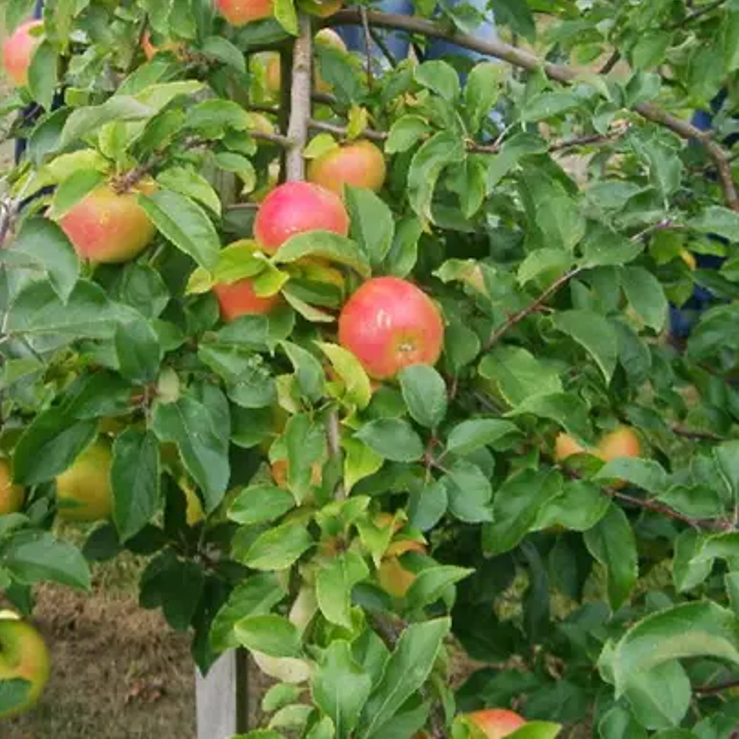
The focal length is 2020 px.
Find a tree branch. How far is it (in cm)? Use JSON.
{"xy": [300, 99], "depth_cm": 174.4}
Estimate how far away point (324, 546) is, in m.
1.438
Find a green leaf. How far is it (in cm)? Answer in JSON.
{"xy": [196, 445], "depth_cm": 149.5}
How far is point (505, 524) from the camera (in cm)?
152.6
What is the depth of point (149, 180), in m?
1.560
